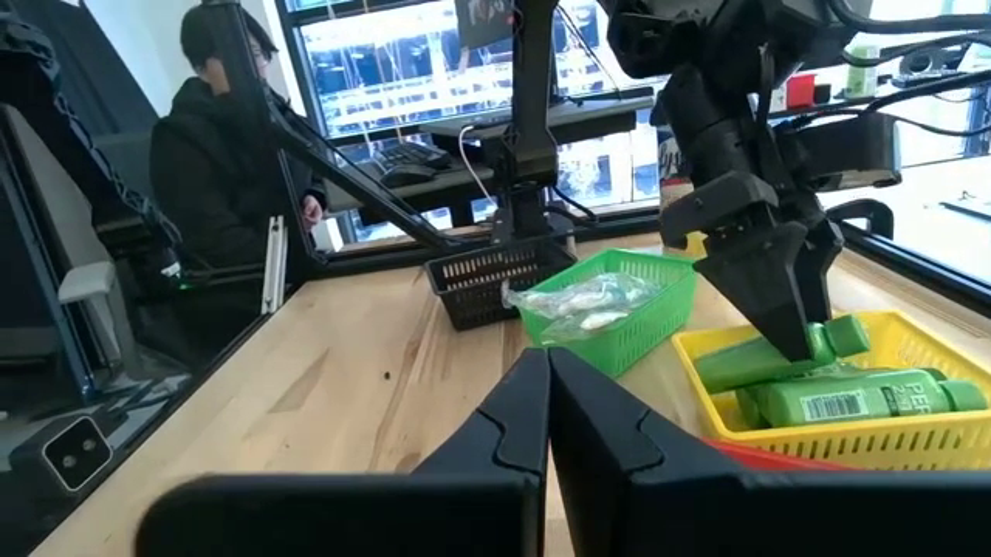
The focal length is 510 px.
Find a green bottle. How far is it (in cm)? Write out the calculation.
Location: (745, 364)
Edge pixels: (700, 377), (864, 333)
Apparent span = √((864 - 700)² + (377 - 333)²) = 170 px
Actual span ≈ 10.1 cm
Depth = focal length · actual span / apparent span = 510 · 10.1 / 170 = 30.3 cm
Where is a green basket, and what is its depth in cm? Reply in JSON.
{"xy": [613, 348], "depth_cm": 40.3}
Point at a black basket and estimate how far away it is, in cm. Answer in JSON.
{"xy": [486, 265], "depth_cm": 64.4}
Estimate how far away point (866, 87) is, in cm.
237.3
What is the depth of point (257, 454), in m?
0.40
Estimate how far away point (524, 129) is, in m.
0.66
